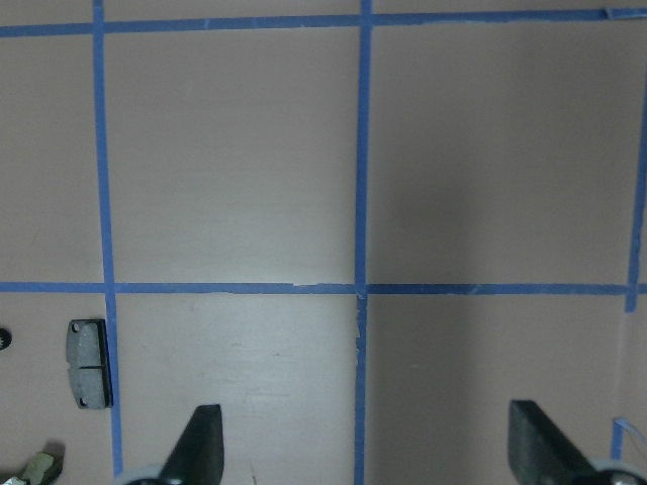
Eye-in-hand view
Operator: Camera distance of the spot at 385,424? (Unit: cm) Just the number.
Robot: 46.9
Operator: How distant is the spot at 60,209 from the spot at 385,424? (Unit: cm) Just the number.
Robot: 38.9
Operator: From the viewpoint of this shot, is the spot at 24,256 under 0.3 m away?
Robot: No.
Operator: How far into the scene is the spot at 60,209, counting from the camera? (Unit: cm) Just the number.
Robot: 46.4
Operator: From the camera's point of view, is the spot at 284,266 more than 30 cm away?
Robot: Yes.
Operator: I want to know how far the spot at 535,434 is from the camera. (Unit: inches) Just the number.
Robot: 5.0
